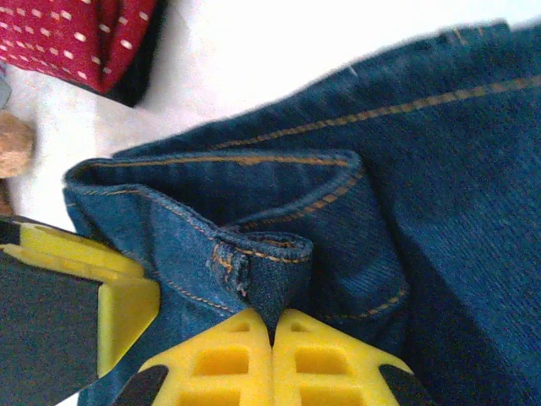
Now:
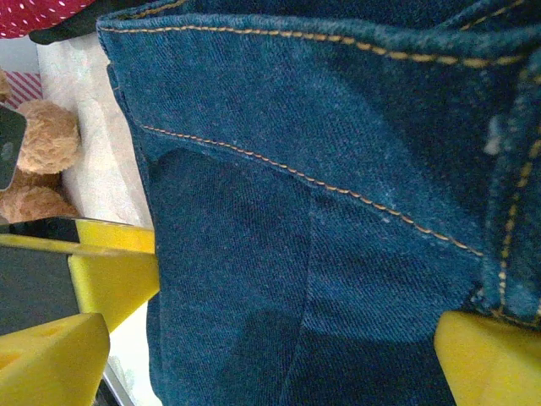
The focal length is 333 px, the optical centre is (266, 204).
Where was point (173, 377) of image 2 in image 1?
out of view
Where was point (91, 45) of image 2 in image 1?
[63, 82]
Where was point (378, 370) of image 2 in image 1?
out of view
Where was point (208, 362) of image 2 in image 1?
out of view
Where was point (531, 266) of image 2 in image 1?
out of view
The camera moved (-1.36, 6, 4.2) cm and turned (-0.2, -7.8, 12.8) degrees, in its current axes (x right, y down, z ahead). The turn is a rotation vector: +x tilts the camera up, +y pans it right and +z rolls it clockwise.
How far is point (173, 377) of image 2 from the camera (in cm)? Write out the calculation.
Match in image 1: out of view, so can't triangulate
Estimated depth ≈ 15.1 cm
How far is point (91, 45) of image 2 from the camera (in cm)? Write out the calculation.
Match in image 1: (63, 82)
Lens distortion: small
Without the rotation = (63, 82) rotated by (0.2, 7.8, -12.8) degrees = (100, 129)
Disparity in y = 129 - 45 = 84 px
Pixels from centre = 129 - 204 = -75 px
Depth = (focal length × move down - pixels from centre × move ahead) / disparity = (333 × 6 - (-75) × 4.2) / 84 = (1998 - (-315)) / 84 = 2313 / 84 = 27.5 cm
